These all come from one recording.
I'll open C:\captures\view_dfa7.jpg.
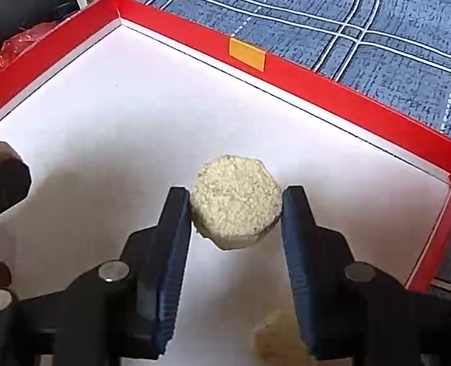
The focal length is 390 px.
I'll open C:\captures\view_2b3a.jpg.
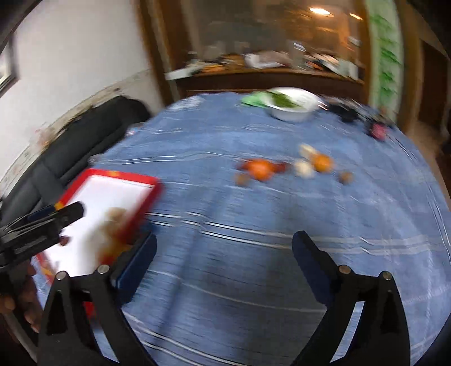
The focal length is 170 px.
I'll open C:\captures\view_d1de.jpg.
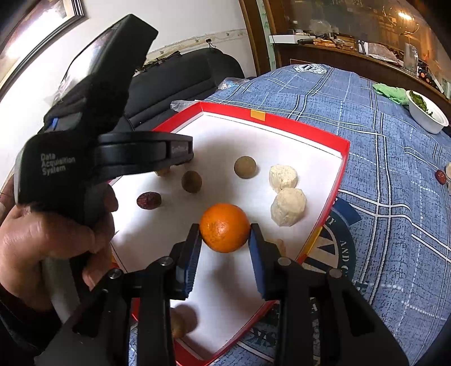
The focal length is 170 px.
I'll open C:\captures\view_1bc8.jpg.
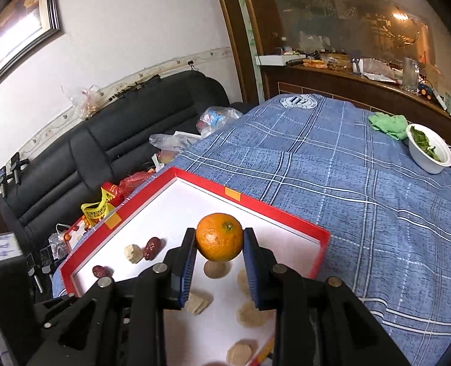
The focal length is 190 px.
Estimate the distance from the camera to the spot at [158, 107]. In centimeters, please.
Roughly 94.7 cm from the viewpoint.
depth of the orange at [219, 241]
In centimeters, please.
10.2 cm from the camera.
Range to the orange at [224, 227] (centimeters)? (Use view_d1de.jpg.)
Roughly 9.9 cm.
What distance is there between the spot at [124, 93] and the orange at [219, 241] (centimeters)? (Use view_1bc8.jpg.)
About 117.0 cm.
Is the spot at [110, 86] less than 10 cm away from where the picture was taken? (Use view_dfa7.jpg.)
no
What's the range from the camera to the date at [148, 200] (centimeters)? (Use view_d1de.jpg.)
I'd say 16.4 cm.
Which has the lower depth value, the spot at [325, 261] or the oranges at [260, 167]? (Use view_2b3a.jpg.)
The spot at [325, 261] is in front.
